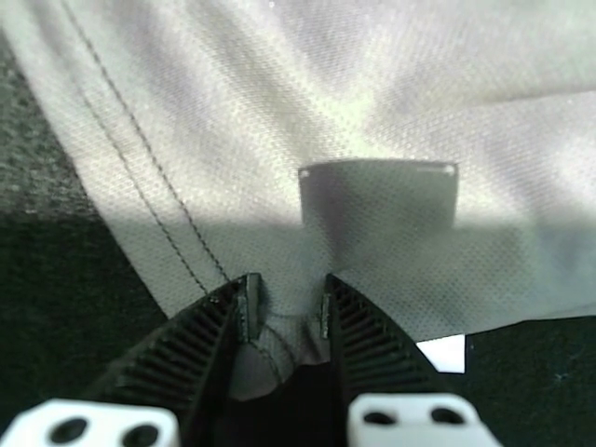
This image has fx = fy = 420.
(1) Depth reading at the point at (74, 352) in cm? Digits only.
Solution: 14.6
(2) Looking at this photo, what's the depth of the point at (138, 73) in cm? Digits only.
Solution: 12.5
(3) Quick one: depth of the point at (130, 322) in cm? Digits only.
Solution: 14.1
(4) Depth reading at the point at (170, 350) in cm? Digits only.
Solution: 9.4
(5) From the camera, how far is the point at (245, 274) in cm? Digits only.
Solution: 12.8
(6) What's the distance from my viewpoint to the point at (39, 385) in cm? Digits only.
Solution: 14.9
